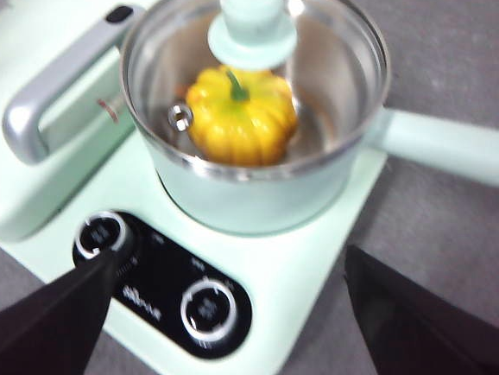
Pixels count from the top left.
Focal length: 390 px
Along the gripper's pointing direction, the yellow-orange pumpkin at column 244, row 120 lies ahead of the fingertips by 15cm.
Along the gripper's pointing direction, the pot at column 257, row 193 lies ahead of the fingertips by 9cm.
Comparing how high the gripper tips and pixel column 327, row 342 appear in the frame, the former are higher.
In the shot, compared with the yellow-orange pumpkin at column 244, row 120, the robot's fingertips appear lower.
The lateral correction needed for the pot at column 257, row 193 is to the right.
